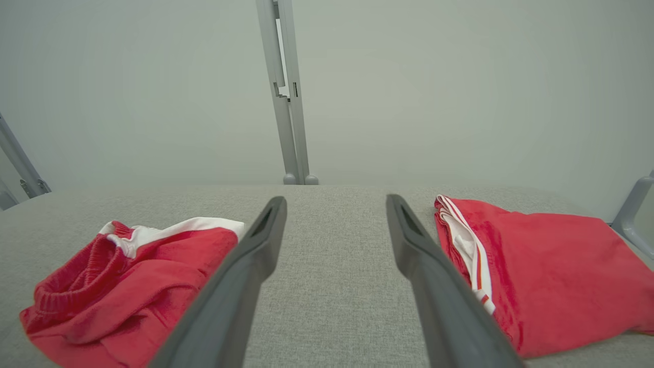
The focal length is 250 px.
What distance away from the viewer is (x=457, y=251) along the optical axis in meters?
0.265

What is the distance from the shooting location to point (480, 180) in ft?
2.261

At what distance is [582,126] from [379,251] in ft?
2.215

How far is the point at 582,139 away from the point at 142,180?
4.253 ft

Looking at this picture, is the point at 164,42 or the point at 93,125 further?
the point at 93,125

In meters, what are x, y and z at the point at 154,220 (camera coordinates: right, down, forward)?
(-0.255, 0.055, 0.367)

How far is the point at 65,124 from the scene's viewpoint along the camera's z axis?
78.4cm

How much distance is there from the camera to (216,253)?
0.247 metres

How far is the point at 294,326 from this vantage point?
0.218 m

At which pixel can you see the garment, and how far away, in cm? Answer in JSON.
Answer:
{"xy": [128, 286], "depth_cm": 19.9}

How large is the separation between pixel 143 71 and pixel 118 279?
0.675 m

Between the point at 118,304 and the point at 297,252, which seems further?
the point at 297,252

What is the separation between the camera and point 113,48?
0.651 metres

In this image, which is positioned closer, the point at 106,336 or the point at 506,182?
the point at 106,336

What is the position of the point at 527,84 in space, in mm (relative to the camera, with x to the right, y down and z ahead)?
(460, -227, 564)

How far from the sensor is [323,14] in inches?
21.70

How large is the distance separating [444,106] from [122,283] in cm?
66.8

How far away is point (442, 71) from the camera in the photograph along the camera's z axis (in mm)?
573
